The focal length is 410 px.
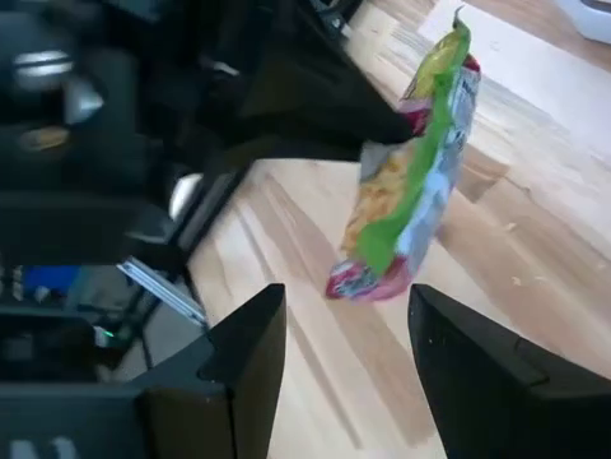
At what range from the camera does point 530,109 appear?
0.328m

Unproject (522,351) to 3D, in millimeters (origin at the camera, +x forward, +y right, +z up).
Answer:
(67, 36, -20)

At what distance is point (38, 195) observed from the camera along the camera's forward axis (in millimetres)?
90

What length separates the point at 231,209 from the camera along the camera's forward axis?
2.007ft

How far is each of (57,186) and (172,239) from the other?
0.599 meters

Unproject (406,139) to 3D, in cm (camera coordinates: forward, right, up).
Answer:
(15.3, 3.8, 3.3)

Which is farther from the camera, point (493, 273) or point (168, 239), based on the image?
point (168, 239)

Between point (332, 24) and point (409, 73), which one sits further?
point (332, 24)

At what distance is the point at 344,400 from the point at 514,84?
325 mm

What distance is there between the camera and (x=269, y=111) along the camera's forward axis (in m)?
0.136

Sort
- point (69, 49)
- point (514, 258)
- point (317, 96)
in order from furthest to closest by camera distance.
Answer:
point (514, 258)
point (317, 96)
point (69, 49)

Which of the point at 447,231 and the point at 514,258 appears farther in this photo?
the point at 447,231

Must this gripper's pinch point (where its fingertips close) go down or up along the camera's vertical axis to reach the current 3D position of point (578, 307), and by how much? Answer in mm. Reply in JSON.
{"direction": "down", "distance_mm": 34}

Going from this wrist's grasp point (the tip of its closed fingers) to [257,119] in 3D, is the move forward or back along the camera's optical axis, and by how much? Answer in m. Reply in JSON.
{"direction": "forward", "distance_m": 0.031}

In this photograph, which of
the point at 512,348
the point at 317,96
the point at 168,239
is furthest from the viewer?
the point at 168,239

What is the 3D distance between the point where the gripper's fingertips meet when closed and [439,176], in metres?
0.063

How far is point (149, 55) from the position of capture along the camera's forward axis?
4.60 inches

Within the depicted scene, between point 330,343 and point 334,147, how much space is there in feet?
1.010

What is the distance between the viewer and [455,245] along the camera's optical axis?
0.350 meters

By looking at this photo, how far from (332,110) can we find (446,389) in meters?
0.094

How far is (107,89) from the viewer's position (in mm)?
99

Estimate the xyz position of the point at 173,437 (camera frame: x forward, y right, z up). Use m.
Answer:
(0.043, -0.014, -0.022)

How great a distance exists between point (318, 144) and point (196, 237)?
52.2 centimetres

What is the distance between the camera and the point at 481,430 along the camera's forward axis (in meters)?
0.070

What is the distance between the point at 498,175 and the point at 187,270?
1.606 ft

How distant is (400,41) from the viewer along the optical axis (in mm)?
442

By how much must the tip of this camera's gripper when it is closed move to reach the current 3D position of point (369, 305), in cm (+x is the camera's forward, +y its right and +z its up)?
(29.2, 5.1, -5.5)
